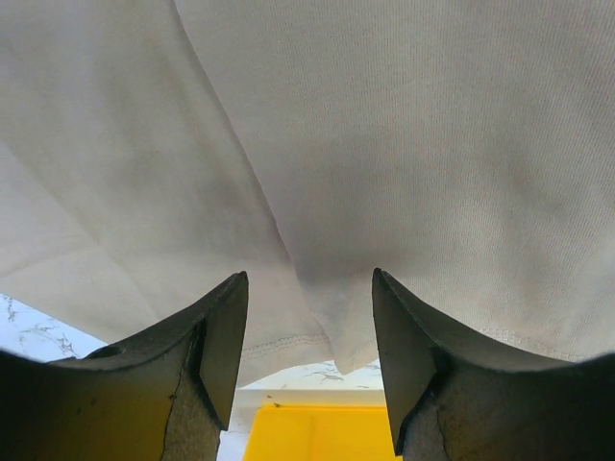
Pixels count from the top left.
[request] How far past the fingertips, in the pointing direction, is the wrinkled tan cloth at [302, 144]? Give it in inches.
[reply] Estimated 1 inch.
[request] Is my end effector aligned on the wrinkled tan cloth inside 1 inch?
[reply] No.
